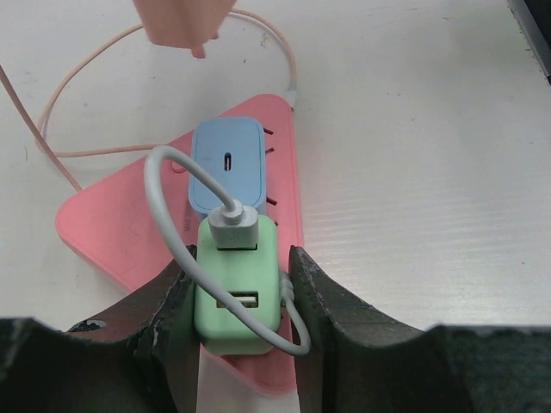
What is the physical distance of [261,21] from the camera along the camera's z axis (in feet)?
0.986

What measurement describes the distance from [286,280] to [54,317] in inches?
5.79

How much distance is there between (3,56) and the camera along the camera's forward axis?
0.370 meters

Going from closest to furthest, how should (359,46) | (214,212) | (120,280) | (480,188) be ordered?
1. (214,212)
2. (120,280)
3. (480,188)
4. (359,46)

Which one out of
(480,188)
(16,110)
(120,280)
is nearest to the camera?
(120,280)

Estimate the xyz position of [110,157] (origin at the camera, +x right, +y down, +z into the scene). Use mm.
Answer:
(-116, -35, 256)

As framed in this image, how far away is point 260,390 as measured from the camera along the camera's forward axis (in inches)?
5.63

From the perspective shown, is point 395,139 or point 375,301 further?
point 395,139

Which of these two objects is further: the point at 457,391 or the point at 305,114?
the point at 305,114

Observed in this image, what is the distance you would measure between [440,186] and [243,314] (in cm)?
13.9

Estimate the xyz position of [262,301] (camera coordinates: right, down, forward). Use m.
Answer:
(-0.004, 0.030, 0.116)

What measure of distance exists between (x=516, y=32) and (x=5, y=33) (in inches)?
19.18

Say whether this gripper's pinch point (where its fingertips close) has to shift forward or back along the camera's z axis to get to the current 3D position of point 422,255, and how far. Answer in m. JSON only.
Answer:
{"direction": "forward", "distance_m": 0.029}

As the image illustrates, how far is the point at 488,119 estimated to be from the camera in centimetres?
21.2

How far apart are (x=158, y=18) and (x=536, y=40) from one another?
0.756 feet

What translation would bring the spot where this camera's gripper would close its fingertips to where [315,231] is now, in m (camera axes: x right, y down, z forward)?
(0.031, -0.007, 0.046)

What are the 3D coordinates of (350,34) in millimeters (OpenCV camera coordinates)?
(54, -124, 275)

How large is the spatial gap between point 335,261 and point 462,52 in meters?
0.165

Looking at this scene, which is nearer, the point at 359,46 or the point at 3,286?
the point at 3,286

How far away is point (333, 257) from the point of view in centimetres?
18.5

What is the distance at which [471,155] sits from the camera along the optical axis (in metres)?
0.201

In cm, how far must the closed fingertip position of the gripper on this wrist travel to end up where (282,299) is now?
3.1

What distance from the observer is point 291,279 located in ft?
0.434

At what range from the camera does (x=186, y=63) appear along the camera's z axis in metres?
0.297

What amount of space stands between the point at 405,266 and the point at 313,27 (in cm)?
20.2

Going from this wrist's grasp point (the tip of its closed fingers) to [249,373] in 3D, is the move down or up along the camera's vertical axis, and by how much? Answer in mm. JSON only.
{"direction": "down", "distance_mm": 44}

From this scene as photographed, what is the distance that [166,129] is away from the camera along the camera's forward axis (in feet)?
0.850
